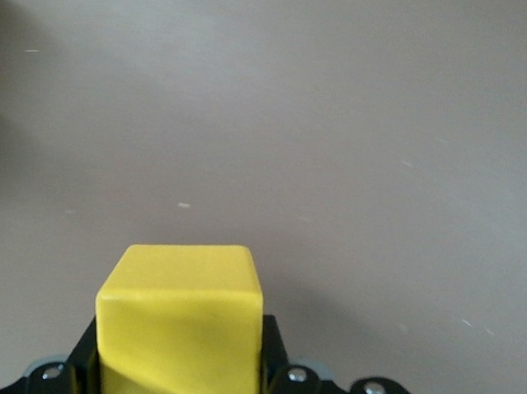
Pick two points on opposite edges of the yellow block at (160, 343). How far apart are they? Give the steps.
Actual size ≈ 4.9 cm
Edges: (98, 343), (261, 343)
Apparent size = 261 - 98 = 163 px
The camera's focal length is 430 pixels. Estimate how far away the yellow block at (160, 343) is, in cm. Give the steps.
Distance from the camera = focal length · actual size / apparent size = 430 · 4.9 / 163 = 12.9 cm
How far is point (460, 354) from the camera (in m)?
0.37
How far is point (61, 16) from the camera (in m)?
0.36
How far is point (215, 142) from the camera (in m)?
0.36
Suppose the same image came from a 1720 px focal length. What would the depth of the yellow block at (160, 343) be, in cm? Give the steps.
Distance from the camera = focal length · actual size / apparent size = 1720 · 4.9 / 163 = 51.7 cm
